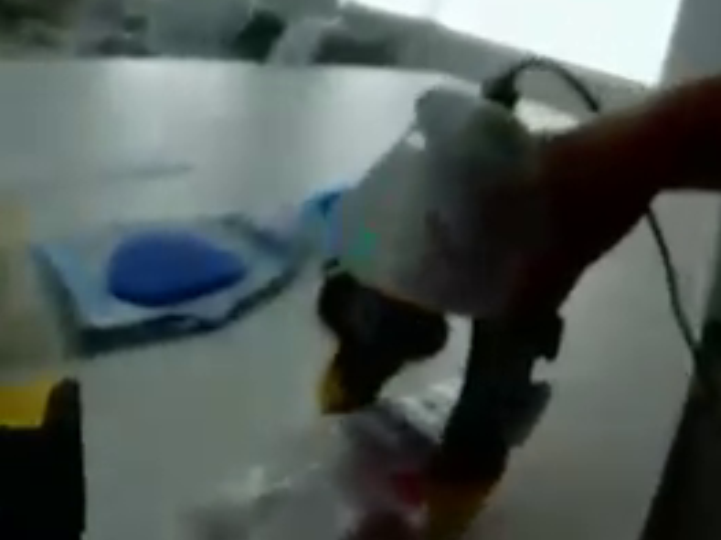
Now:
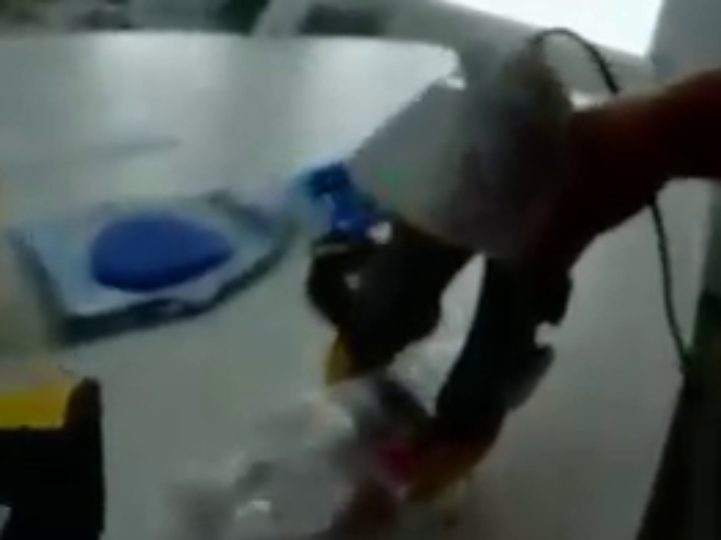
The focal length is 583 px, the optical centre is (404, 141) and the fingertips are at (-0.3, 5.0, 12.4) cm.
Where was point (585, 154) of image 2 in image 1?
[564, 181]
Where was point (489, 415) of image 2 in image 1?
[493, 452]
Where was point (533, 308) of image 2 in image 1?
[527, 340]
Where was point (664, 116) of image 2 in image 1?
[651, 128]
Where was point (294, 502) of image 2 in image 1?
[304, 524]
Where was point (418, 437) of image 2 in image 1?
[427, 464]
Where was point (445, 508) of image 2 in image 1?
[452, 534]
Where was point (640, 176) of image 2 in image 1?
[631, 194]
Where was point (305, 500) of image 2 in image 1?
[314, 522]
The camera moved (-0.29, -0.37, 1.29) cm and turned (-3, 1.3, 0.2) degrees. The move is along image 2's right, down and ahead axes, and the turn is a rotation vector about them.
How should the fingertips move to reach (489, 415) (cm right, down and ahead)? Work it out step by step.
Match in image 1: (493, 452)
Lens distortion: too large to triangulate
Estimated depth ≈ 22.5 cm
Right of the camera ≈ 3.6 cm
Down from the camera ≈ 11.5 cm
From the fingertips = (right, down, depth) - fingertips = (3.6, 11.5, 22.5) - (-0.3, 5.0, 12.4) = (3.9, 6.5, 10.1) cm
Would the fingertips close on that exact spot? no
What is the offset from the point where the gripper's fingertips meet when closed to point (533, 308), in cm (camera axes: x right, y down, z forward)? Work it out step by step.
Match in image 1: (527, 340)
Lens distortion: too large to triangulate
Estimated depth ≈ 22.1 cm
Right of the camera ≈ 5.1 cm
Down from the camera ≈ 6.6 cm
From the fingertips = (right, down, depth) - fingertips = (5.1, 6.6, 22.1) - (-0.3, 5.0, 12.4) = (5.4, 1.6, 9.7) cm
Would the fingertips close on that exact spot? no
